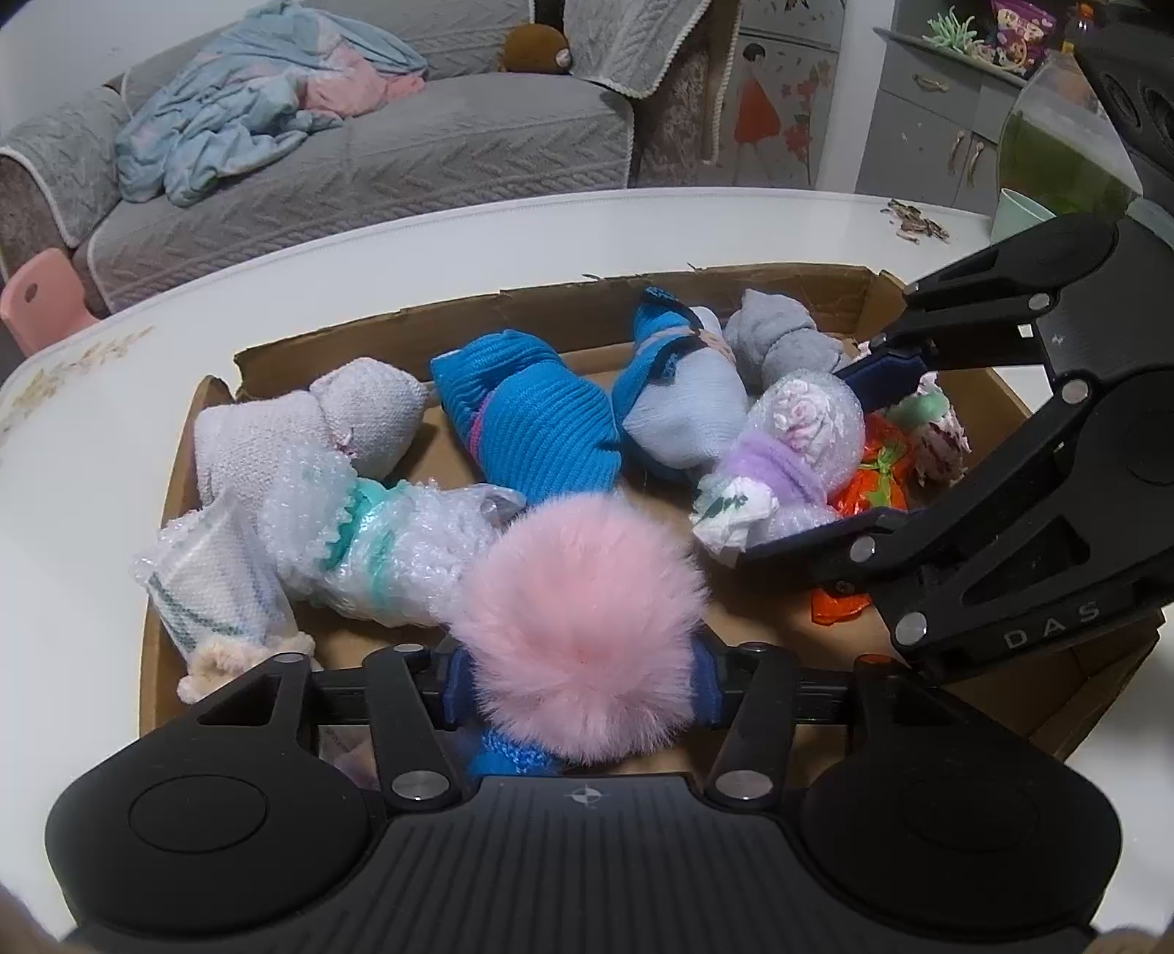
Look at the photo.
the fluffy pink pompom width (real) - 5 cm
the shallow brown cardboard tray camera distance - 26 cm
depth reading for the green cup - 30 cm
